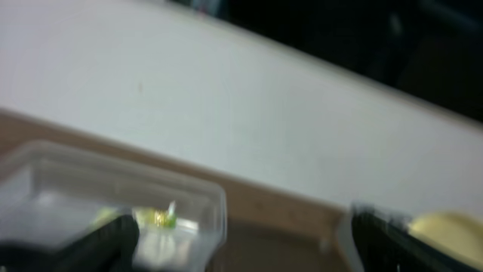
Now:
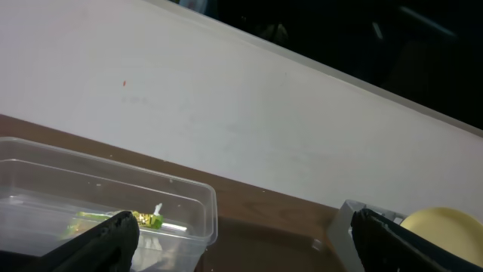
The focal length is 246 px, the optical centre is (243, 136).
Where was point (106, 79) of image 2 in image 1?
[123, 84]
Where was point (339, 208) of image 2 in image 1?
[349, 207]
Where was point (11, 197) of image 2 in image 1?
[42, 196]
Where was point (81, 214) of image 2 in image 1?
[102, 212]
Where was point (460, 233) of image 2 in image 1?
[470, 236]
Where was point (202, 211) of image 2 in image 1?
[213, 210]
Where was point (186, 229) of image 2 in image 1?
[197, 227]
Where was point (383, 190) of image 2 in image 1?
[394, 189]
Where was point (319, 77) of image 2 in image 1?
[329, 78]
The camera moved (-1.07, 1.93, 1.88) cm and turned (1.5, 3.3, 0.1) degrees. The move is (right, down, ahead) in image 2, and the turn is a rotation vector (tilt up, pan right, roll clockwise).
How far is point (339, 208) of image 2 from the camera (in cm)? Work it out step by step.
In image 1: (349, 207)
Lens distortion: small
Corrected for the turn = (349, 207) rotated by (-1.5, -3.3, -0.1) degrees = (333, 212)
Disparity in x = 333 - 339 = -6 px, too small to triangulate
Depth by eye: about 77.0 cm
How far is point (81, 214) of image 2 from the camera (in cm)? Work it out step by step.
In image 1: (102, 212)
Lens distortion: small
Corrected for the turn = (102, 212) rotated by (-1.5, -3.3, -0.1) degrees = (81, 222)
Disparity in y = 222 - 214 = 8 px, too small to triangulate
Depth by eye: about 37.3 cm
